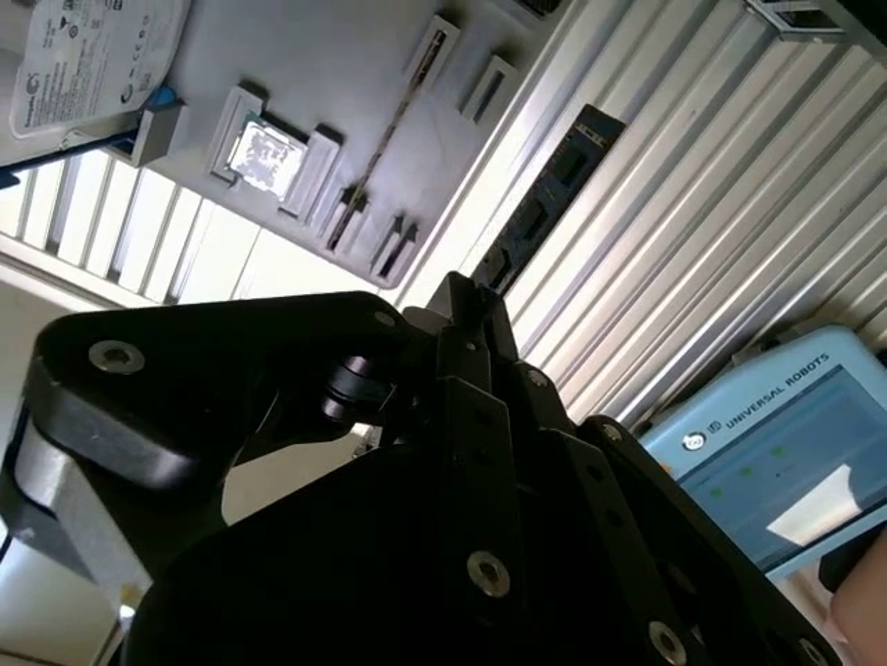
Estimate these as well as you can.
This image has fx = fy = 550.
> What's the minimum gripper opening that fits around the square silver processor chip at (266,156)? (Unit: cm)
3.6
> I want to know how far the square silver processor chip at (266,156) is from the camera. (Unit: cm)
31.3
